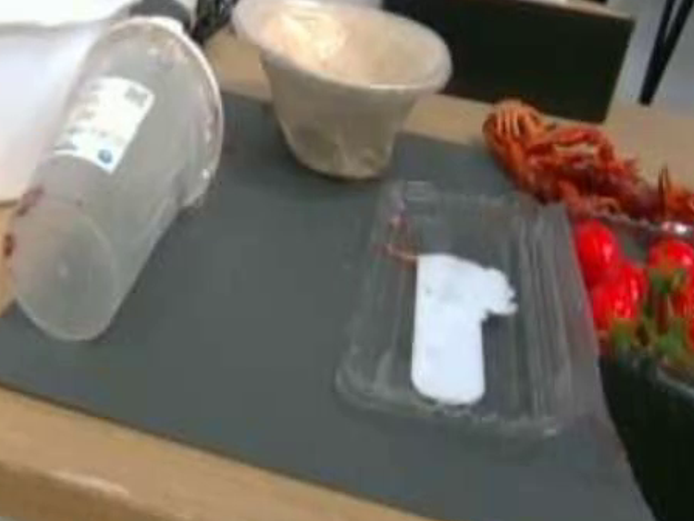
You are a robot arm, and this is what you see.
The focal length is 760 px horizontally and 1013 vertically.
Looking at this photo, what's the depth of the spot at pixel (590, 238)? -> ~48.1 cm
is the spot at pixel (273, 255) more distant from the lens than the spot at pixel (293, 447) -> yes
Could you estimate how far the spot at pixel (322, 462) is from the camera? -> ~31.2 cm
What's nearer the camera in this picture, the spot at pixel (14, 41) or the spot at pixel (389, 48)? -> the spot at pixel (14, 41)
How much distance lies between the spot at pixel (293, 447) and the spot at pixel (389, 48), point to point? -> ~35.9 cm
